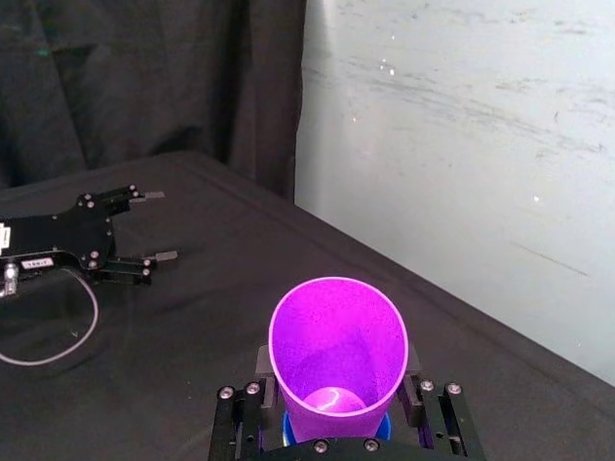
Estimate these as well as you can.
Please verify whether the lens is less than 90 centimetres from point (x=527, y=101). Answer yes or no. Yes
How much more distant from the viewpoint is point (x=292, y=84) than point (x=309, y=385) (cm)? 56
Tell me the distance from the viewpoint to point (x=352, y=141). [cm] 85
How far does the camera sit from point (x=385, y=238) (cm)? 87
What's farther from the viewpoint: point (x=31, y=101) or point (x=327, y=325)? point (x=31, y=101)
Point (x=352, y=141) is how far from point (x=292, y=84) (cm)? 18
Not the pixel distance, the real one: how far is point (x=309, y=385) from point (x=527, y=101) (cm)? 56
How distant is point (x=31, y=101) from point (x=327, y=325) (cm)? 72
